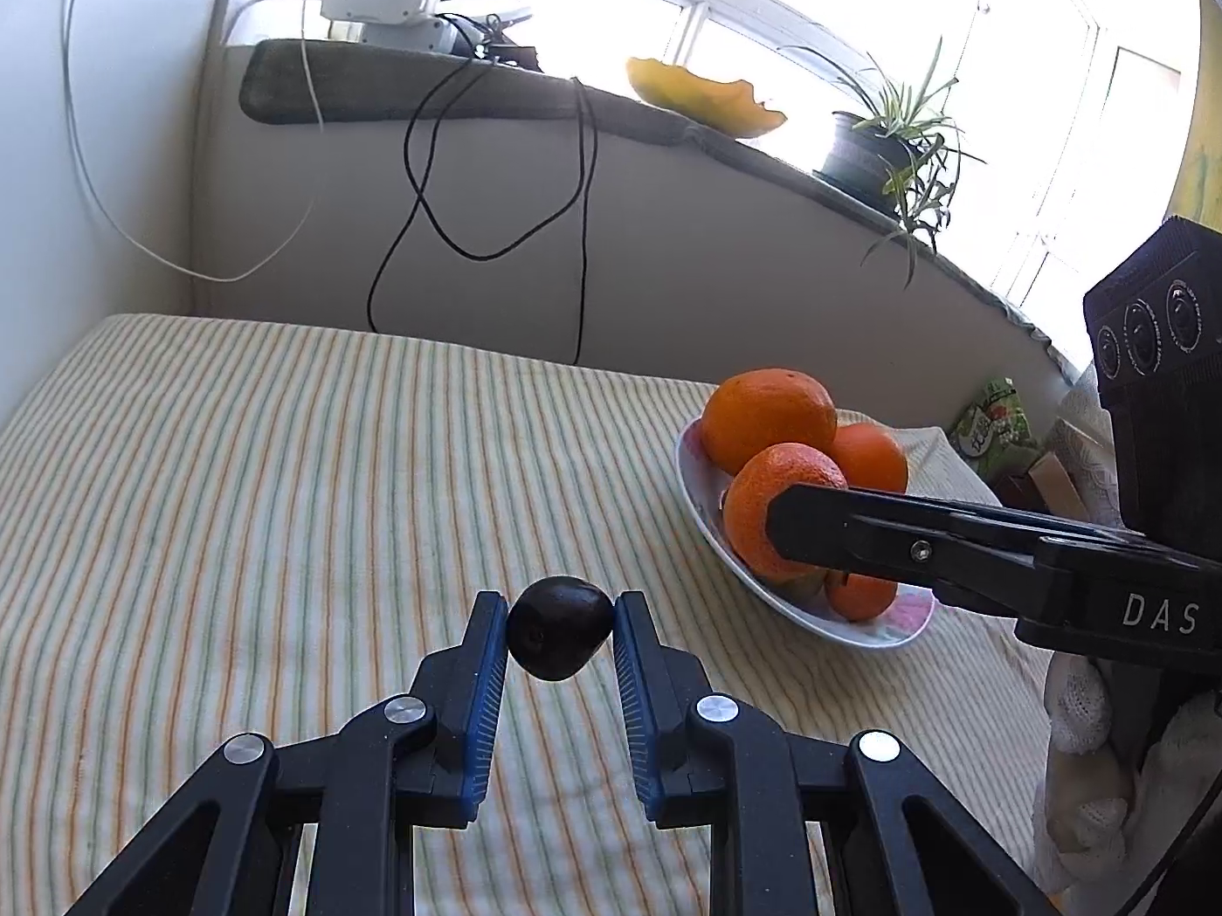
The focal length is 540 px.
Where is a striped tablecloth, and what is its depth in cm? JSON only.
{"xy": [223, 501], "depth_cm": 20.0}
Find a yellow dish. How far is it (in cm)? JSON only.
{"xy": [703, 95], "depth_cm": 41.2}
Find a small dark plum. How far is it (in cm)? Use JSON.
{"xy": [559, 627], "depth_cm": 11.0}
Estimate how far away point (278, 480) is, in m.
0.22
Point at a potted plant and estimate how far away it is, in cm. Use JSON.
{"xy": [894, 141], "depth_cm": 43.9}
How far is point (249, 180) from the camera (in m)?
0.37
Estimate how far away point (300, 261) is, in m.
0.44
